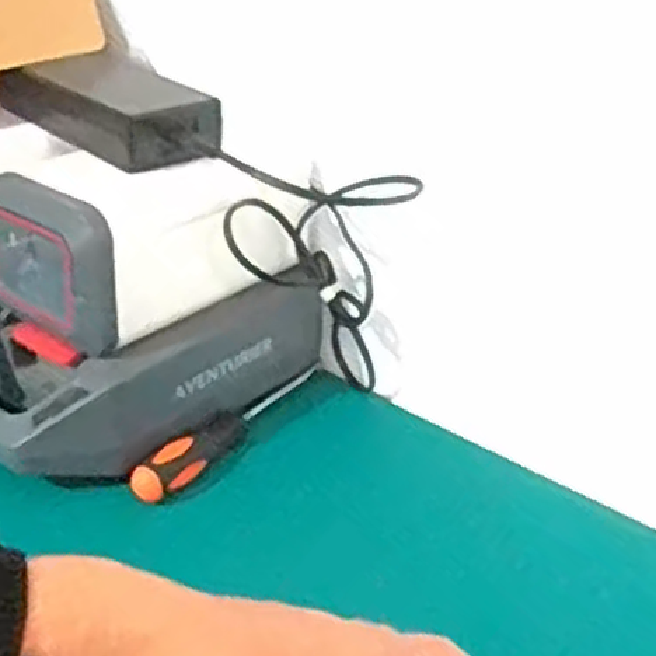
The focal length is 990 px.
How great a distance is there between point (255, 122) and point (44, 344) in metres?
0.906

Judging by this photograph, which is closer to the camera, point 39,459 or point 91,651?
point 91,651

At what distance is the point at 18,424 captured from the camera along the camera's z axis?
1.870 ft

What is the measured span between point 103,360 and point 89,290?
0.044m

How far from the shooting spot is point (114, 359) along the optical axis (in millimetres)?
576

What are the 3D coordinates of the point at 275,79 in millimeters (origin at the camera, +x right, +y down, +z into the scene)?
(-82, -386, 1522)

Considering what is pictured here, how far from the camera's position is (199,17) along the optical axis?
1.475 m

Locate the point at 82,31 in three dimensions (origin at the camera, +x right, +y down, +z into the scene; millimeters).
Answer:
(-174, -209, 688)

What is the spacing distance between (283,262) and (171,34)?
868 mm

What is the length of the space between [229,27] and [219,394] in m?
0.978

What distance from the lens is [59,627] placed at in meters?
0.263

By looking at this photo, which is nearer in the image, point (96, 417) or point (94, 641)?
point (94, 641)

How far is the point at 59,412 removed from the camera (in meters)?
0.562

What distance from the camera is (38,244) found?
0.568m

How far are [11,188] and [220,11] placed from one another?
3.205 feet

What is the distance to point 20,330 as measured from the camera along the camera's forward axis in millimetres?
631

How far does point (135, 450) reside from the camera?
0.592m

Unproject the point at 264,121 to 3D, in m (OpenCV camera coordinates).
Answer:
(-0.098, -0.318, 1.508)

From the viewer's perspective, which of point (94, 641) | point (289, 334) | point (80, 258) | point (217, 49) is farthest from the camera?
point (217, 49)

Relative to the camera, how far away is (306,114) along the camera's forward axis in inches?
60.36

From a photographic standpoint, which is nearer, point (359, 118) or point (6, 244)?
point (6, 244)

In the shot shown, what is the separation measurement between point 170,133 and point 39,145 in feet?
0.330

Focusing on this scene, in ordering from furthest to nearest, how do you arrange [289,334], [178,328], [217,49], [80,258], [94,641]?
1. [217,49]
2. [289,334]
3. [178,328]
4. [80,258]
5. [94,641]
